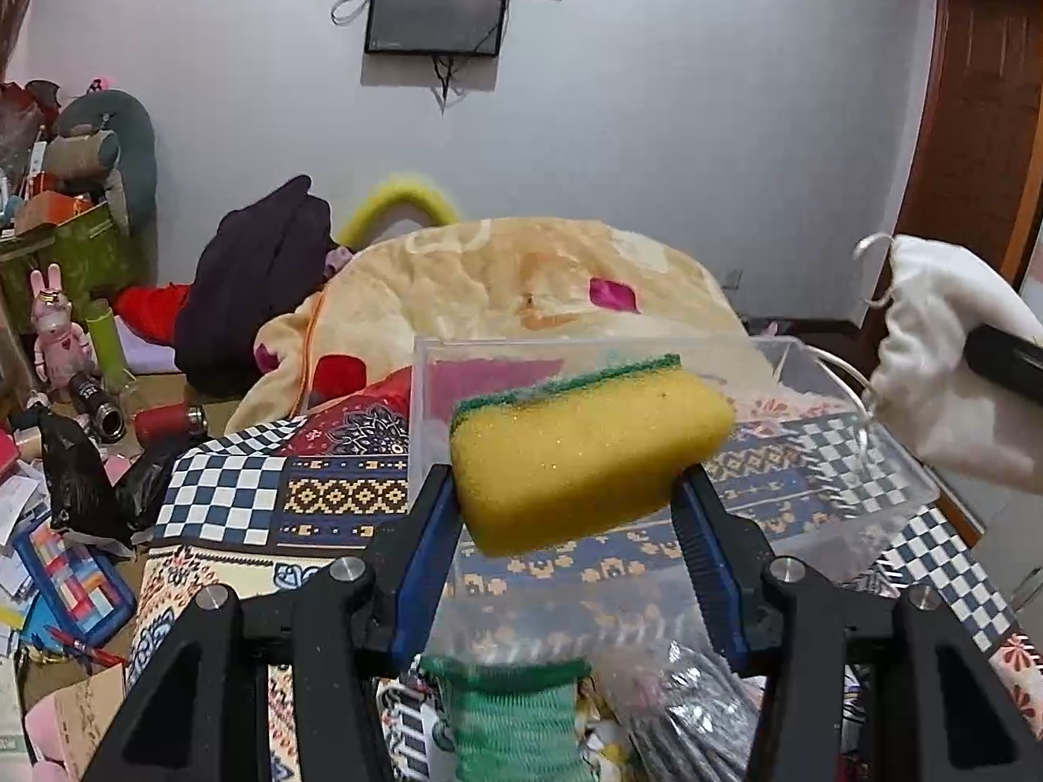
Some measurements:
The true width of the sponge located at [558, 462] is 4 cm.
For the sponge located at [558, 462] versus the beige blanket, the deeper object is the beige blanket.
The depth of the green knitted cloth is 12 cm.
